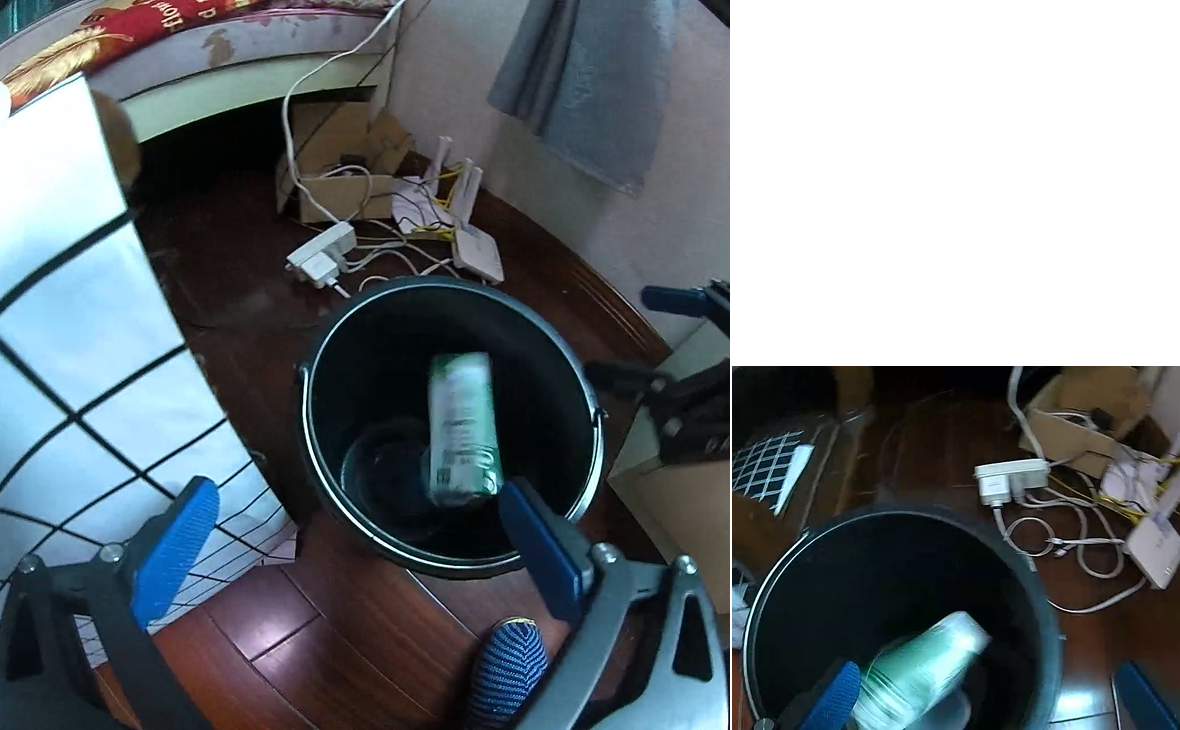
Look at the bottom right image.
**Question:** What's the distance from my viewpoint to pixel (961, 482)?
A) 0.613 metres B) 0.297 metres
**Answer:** A) 0.613 metres

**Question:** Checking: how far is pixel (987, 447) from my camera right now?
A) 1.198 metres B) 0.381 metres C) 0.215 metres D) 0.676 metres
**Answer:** D) 0.676 metres

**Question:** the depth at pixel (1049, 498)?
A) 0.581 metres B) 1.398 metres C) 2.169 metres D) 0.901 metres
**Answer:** A) 0.581 metres

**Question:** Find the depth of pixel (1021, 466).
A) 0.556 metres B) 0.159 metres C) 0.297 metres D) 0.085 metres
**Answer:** A) 0.556 metres

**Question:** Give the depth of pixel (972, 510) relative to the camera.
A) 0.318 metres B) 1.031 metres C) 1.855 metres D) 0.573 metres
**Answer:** D) 0.573 metres

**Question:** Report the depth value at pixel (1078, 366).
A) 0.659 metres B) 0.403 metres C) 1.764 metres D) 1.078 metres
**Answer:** A) 0.659 metres

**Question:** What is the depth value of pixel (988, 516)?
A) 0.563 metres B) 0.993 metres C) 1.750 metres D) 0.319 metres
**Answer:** A) 0.563 metres

